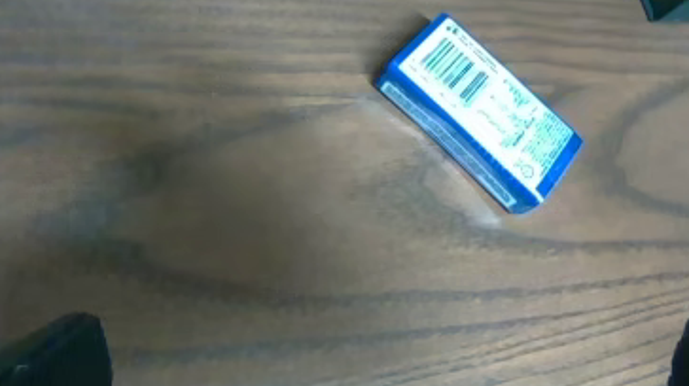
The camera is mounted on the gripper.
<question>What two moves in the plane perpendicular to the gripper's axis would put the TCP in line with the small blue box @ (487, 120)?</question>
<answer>3.8 centimeters right, 2.5 centimeters down.</answer>
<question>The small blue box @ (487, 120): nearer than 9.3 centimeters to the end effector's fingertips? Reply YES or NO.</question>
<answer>NO.</answer>
